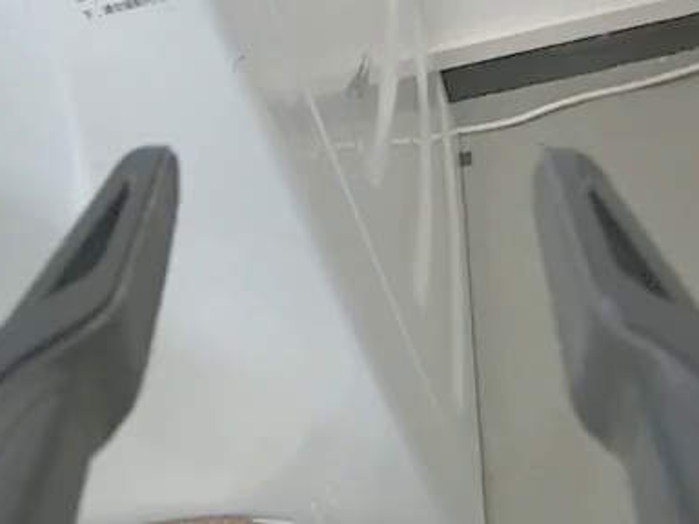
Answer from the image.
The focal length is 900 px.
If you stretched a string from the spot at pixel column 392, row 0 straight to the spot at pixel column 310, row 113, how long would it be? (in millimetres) 320 millimetres
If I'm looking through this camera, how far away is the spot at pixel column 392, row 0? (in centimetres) 65.5 centimetres
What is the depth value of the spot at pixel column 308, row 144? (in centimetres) 35.7 centimetres
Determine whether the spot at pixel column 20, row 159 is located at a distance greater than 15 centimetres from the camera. yes
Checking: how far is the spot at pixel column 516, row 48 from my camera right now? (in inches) 34.4 inches
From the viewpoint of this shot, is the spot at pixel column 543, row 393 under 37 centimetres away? no
